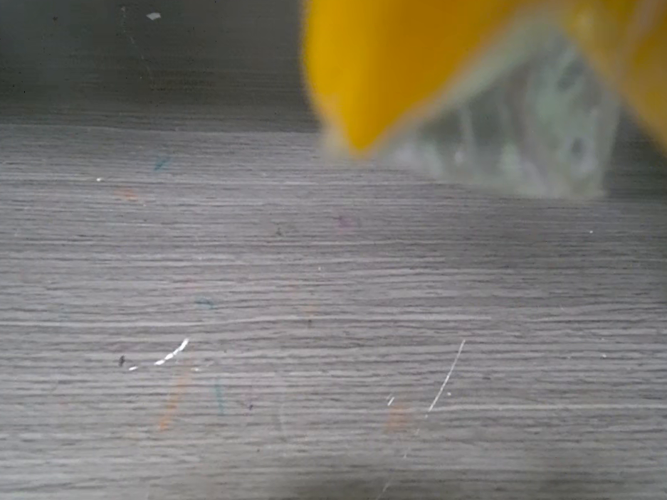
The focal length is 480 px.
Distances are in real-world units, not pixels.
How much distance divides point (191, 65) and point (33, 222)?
109mm

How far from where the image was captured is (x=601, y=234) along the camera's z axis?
0.181 m

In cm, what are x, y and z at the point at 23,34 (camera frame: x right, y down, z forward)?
(-16.1, -10.6, 29.6)

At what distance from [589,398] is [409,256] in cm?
8.0

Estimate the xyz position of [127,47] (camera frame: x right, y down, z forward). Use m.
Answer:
(-0.105, -0.099, 0.284)

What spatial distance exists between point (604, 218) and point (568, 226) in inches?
0.67

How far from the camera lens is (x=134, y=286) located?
0.185m

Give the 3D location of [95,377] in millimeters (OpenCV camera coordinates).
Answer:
(-74, 39, 164)

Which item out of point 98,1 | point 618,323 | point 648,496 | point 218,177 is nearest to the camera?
point 648,496

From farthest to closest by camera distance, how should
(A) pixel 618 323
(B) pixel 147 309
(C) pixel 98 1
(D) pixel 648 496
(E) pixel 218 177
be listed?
(C) pixel 98 1 > (E) pixel 218 177 > (B) pixel 147 309 > (A) pixel 618 323 > (D) pixel 648 496

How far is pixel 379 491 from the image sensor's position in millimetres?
132

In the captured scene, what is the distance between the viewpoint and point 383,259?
183 mm

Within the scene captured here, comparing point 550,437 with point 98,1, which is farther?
point 98,1

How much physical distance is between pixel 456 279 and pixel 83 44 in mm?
235

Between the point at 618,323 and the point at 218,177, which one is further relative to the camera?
the point at 218,177

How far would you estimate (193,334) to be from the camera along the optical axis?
0.170 m

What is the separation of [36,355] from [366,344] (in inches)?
4.23

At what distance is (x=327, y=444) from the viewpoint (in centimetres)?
14.2

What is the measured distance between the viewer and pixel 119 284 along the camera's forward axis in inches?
7.34

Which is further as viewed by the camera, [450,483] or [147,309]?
[147,309]

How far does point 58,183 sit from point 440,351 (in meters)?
0.171

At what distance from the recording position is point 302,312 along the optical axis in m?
0.172

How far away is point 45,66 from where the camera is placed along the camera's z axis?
27.5cm
